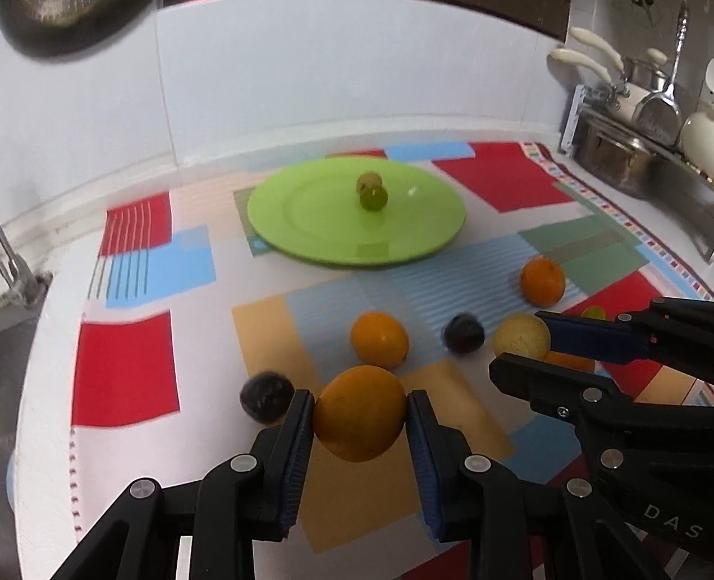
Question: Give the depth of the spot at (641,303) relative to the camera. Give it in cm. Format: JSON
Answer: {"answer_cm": 27.7}

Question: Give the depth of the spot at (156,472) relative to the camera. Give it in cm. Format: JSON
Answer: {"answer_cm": 15.4}

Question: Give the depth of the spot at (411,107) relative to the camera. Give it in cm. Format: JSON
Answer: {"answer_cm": 46.1}

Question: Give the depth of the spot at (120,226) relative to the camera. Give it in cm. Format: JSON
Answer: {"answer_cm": 32.7}

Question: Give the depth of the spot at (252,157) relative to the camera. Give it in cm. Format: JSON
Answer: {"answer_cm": 40.3}

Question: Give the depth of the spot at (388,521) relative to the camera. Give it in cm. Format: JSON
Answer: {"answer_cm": 14.6}

